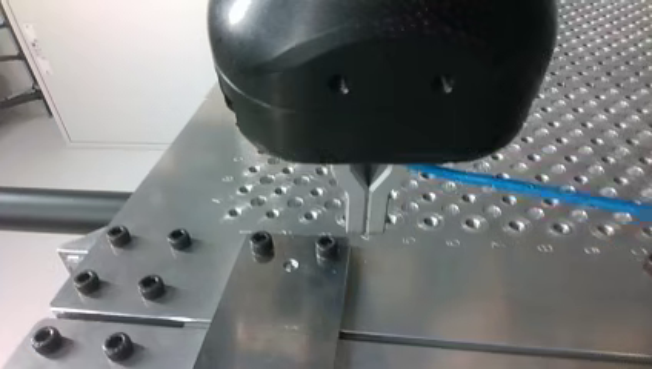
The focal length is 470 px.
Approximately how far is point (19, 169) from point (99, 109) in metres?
0.336

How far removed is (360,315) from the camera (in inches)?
7.33

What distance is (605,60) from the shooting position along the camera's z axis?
0.373 m

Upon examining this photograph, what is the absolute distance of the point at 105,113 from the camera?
5.088 ft

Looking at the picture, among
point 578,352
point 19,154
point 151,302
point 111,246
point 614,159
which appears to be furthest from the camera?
point 19,154

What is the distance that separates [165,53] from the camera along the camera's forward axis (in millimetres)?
1381

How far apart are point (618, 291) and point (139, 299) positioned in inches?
7.79

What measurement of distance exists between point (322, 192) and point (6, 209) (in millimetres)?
214

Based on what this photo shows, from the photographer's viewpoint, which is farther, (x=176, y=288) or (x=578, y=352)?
(x=176, y=288)

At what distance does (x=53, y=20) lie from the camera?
1.366m

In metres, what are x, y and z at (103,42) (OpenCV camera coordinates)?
(-0.673, -0.464, 1.387)

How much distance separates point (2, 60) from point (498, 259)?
6.499 feet

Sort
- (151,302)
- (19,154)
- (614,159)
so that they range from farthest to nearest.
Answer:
(19,154) → (614,159) → (151,302)

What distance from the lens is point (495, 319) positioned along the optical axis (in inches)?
7.16

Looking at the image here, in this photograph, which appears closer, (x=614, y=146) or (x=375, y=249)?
(x=375, y=249)

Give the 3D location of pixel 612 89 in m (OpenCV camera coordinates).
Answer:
(0.199, -0.077, 0.332)

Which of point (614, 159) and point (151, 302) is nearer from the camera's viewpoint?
point (151, 302)

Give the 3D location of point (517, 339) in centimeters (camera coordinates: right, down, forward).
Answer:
(6.9, 5.2, 17.4)

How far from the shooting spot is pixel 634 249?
0.208m

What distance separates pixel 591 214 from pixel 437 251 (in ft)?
0.266

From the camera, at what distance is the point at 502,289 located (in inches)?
7.62

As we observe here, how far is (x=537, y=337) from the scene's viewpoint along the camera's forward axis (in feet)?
0.573

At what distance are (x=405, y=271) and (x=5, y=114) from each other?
2178mm
